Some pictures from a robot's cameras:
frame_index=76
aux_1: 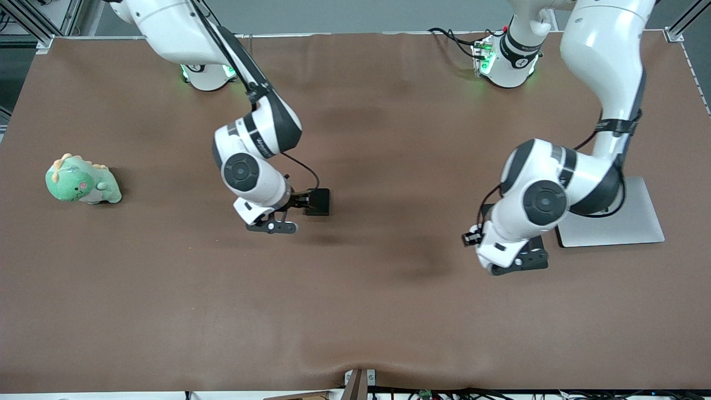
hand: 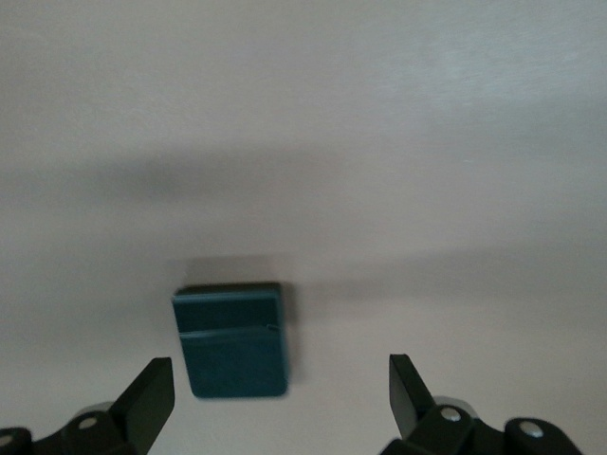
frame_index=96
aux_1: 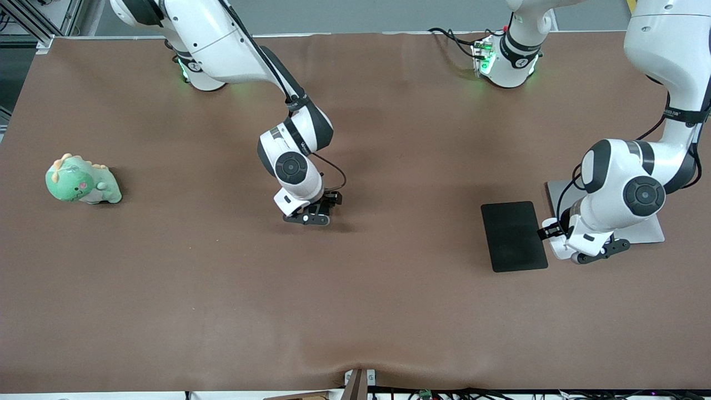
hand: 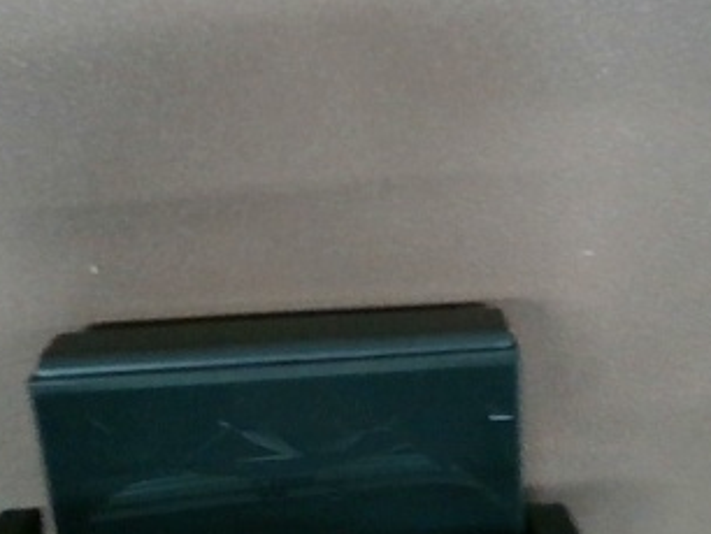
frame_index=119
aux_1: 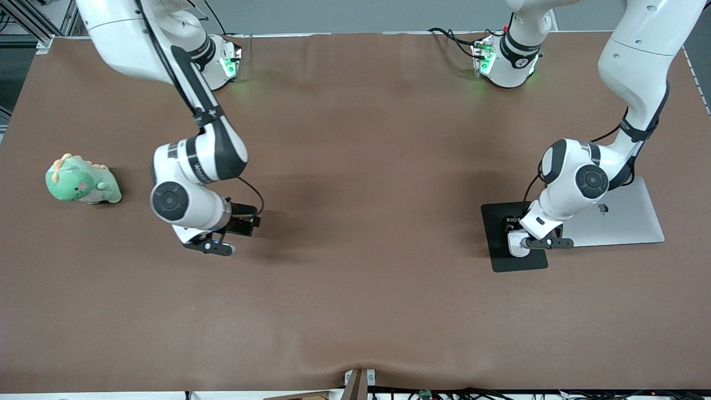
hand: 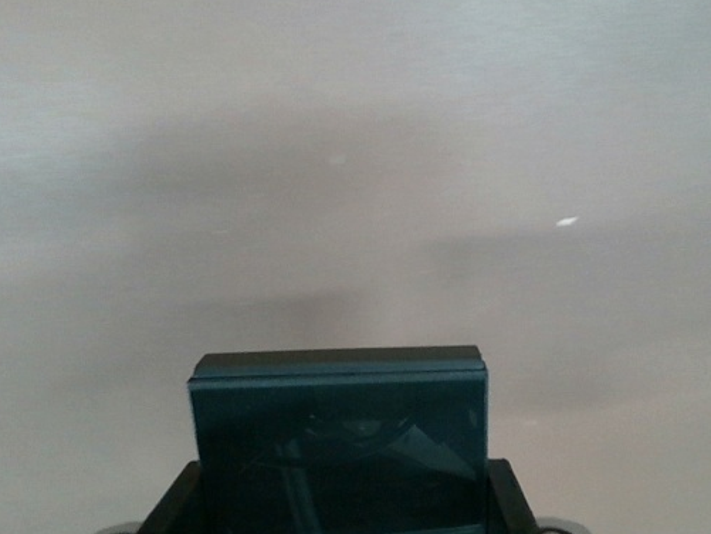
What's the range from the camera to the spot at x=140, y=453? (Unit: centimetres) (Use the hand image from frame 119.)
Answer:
26.5 cm
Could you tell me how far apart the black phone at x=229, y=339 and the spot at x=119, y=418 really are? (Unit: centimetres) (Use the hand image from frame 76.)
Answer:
13.0 cm
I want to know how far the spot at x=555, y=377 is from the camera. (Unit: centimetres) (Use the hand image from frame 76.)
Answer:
25.1 cm
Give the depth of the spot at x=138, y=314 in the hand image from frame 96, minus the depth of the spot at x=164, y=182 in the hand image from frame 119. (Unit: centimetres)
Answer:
-8.0 cm
